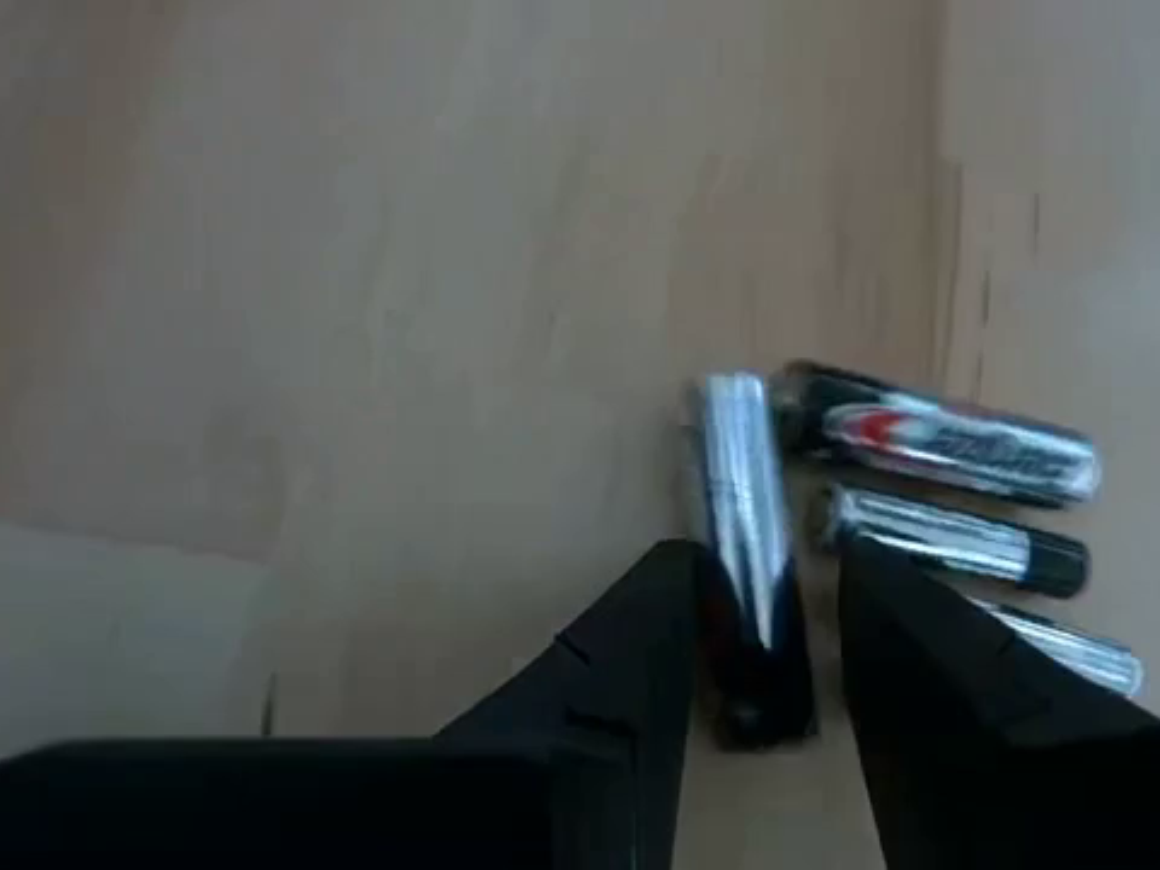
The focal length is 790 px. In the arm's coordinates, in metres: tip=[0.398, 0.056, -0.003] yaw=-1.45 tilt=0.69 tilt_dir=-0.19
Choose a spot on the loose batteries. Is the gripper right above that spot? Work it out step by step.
Loose batteries: pixel (934, 523)
Spot straight below the gripper: (749, 573)
Gap right in the picture: about 0.027 m
Gap up in the picture: about 0.008 m
Picture right, in the arm's axes = (cos(yaw), sin(yaw)) = (cos(-1.45), sin(-1.45)) = (0.121, -0.993)
Picture up, in the arm's axes = (-sin(yaw), cos(yaw)) = (0.993, 0.121)
Move = gap right * picture right + gap up * picture up = 0.027 * (0.121, -0.993) + 0.008 * (0.993, 0.121) = (0.011, -0.026) m
Goal = tip + move = (0.398, 0.056) + (0.011, -0.026) = (0.409, 0.030) m
Distance to move = sqrt(0.011^2 + (-0.026)^2) = 0.028 m
Lined up (within 0.02 m)? 0.028 >= 0.02, so no
